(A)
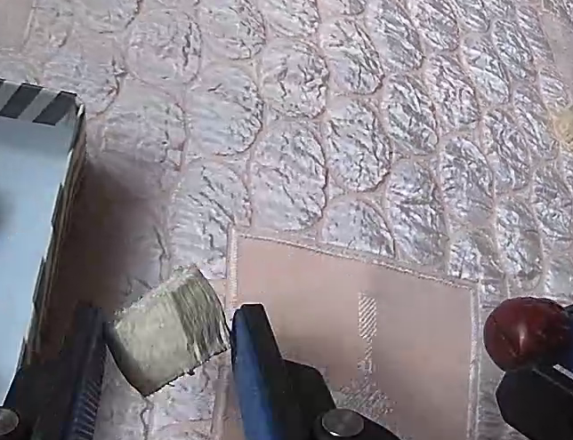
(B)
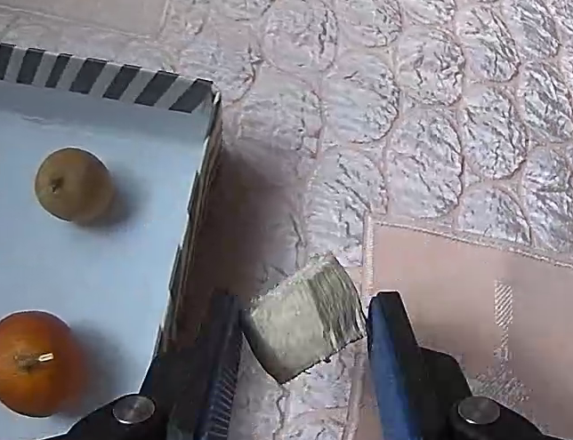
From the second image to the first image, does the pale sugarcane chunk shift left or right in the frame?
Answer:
left
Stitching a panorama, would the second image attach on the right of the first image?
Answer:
no
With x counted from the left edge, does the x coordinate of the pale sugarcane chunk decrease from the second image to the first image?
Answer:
yes
